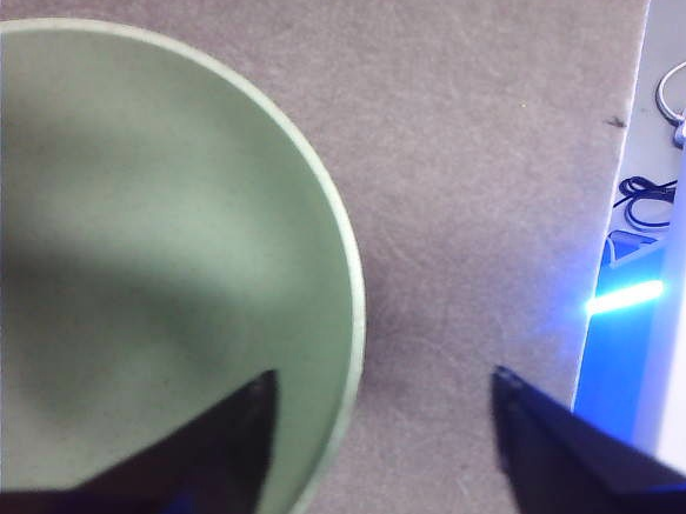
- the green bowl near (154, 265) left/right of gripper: left
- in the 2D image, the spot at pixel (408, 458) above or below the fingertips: below
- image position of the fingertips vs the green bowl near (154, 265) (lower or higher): lower
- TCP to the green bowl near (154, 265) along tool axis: 9 centimetres
